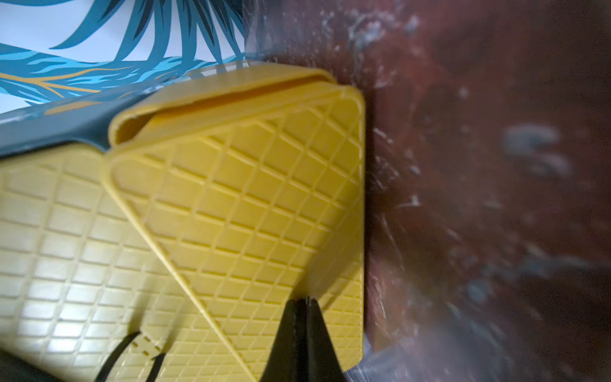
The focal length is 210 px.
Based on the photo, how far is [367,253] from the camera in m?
0.105

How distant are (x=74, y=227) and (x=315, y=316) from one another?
3.35 inches

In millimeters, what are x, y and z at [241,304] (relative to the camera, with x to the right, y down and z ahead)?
(-23, 43, 85)

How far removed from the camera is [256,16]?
0.597 feet

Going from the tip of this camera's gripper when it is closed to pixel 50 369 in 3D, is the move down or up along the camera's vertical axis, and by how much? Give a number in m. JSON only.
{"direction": "down", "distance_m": 0.022}

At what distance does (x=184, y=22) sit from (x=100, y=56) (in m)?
0.128

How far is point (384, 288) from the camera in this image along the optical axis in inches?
3.87

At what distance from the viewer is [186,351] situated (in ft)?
0.375

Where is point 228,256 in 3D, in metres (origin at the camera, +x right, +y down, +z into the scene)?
(-0.024, 0.022, 0.072)

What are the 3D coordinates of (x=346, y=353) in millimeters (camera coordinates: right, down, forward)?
(31, 103, 143)

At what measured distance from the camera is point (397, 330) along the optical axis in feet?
0.321

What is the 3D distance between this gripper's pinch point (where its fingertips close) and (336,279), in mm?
20

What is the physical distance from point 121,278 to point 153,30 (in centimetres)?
31.9

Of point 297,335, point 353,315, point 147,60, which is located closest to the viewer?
point 297,335

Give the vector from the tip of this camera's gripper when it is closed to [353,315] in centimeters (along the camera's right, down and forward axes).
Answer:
(2.9, 1.7, 2.5)

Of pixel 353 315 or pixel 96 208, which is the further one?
pixel 353 315

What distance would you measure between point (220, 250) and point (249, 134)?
1.46 inches

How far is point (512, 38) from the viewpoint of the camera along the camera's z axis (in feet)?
0.104

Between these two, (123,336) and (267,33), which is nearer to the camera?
(123,336)

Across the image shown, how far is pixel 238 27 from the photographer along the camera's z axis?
0.317m

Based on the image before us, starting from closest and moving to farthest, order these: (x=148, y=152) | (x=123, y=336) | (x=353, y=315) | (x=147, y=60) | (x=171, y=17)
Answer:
1. (x=148, y=152)
2. (x=123, y=336)
3. (x=353, y=315)
4. (x=171, y=17)
5. (x=147, y=60)

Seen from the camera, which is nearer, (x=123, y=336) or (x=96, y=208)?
(x=96, y=208)

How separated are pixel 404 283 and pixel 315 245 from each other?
0.036m

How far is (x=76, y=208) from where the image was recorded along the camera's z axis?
6.5cm

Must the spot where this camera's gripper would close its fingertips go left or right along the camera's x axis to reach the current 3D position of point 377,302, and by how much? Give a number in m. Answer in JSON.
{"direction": "right", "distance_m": 0.040}

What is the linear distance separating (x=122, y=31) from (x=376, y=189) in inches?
14.05

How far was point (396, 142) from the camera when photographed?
0.204ft
